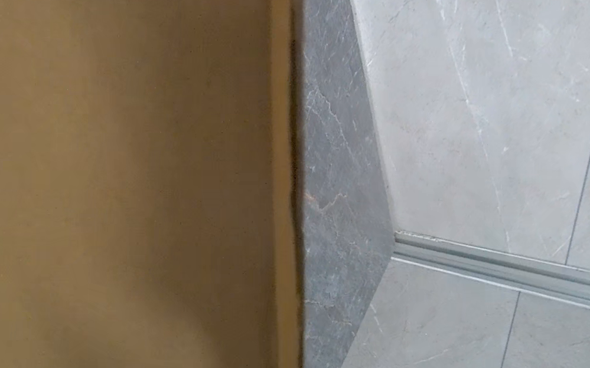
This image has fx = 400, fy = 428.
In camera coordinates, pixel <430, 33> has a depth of 43 centimetres.
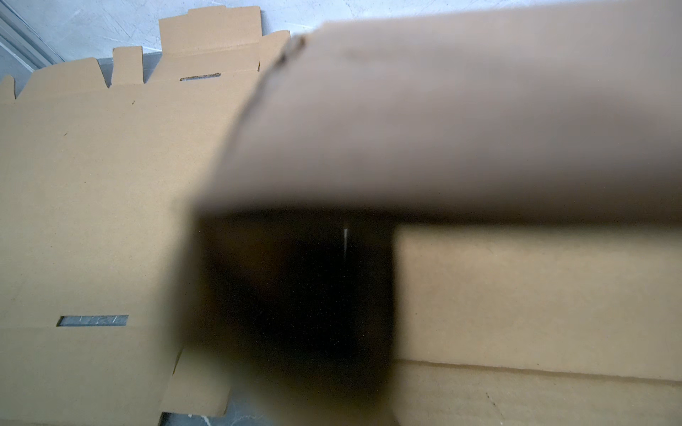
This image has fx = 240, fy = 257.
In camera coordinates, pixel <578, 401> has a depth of 13 centimetres.
